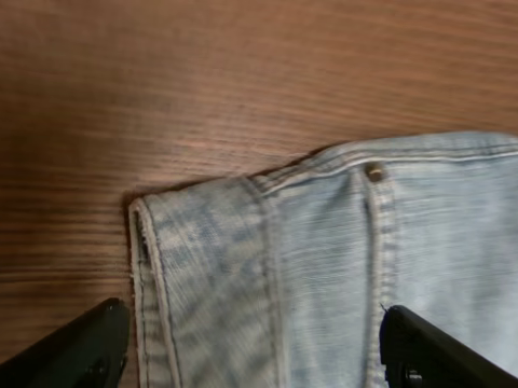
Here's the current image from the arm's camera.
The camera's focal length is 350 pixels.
1. If this photo were flipped left-to-right, would the metal button at column 372, row 168 appear to the right or left of the denim at column 276, row 253?
left
2. Which of the denim at column 276, row 253 or the metal button at column 372, row 168 could be slid right, as the camera sees it, without getting any closer to the other?
the metal button
3. If you spun the picture half a turn, which of the metal button at column 372, row 168 or the denim at column 276, row 253 would sit lower in the frame?
the metal button
